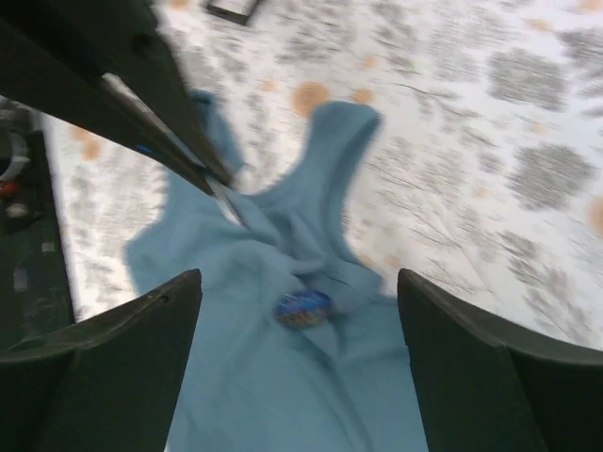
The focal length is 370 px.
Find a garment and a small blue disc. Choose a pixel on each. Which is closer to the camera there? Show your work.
Garment: pixel (268, 386), depth ≈ 33.6 cm
Small blue disc: pixel (302, 310), depth ≈ 27.3 cm
Comparison: 27.3 < 33.6
Closer: small blue disc
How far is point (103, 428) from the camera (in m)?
0.077
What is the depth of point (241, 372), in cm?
34.6
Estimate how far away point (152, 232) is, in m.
0.395
